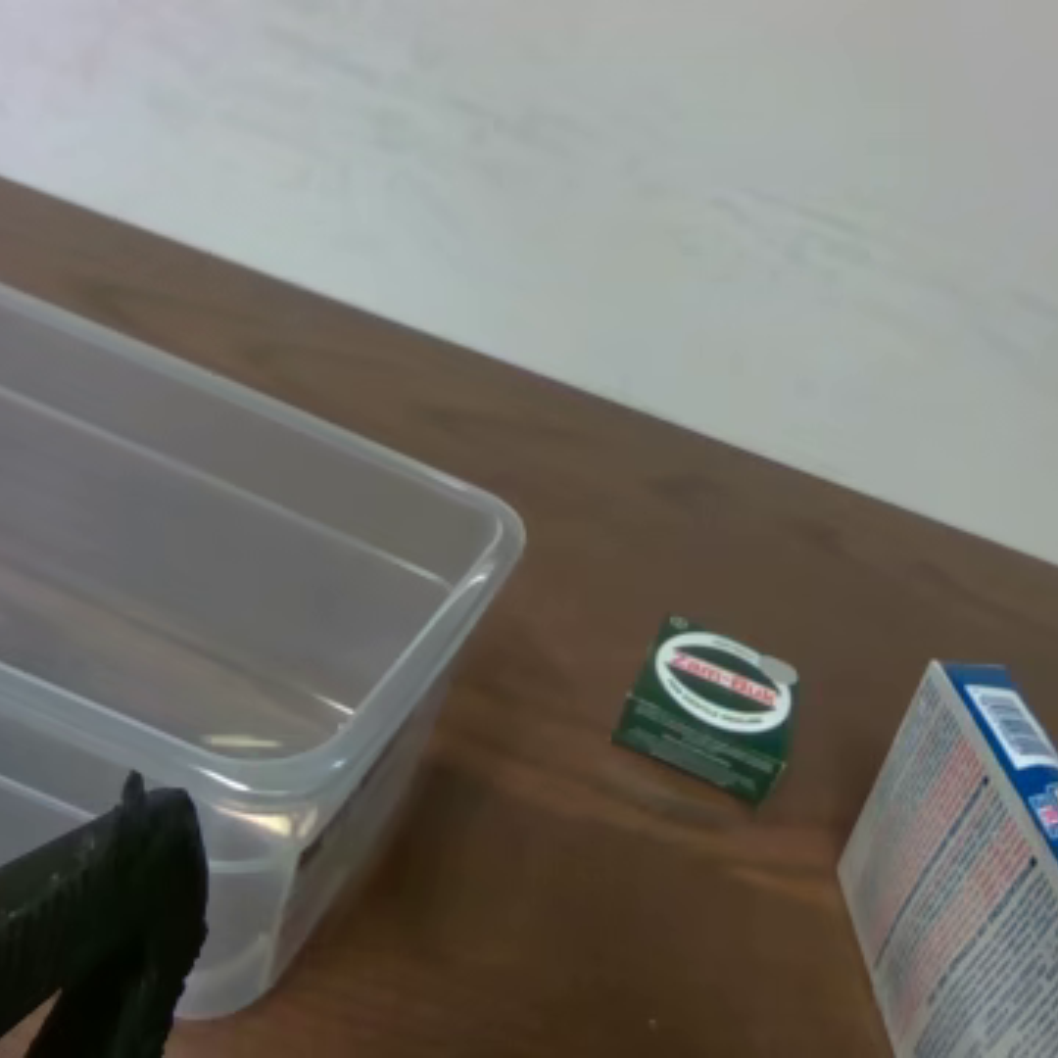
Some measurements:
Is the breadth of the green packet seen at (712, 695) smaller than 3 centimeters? no
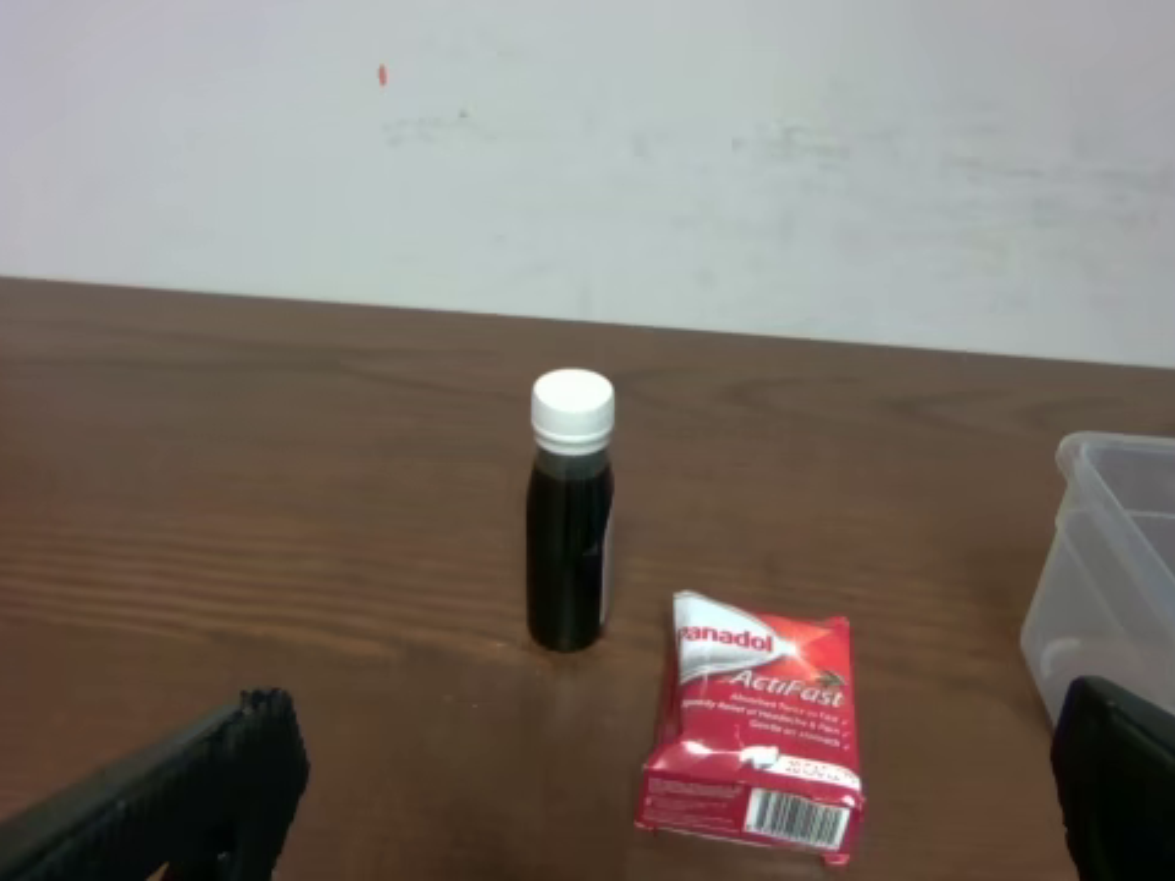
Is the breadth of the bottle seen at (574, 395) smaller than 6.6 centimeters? yes
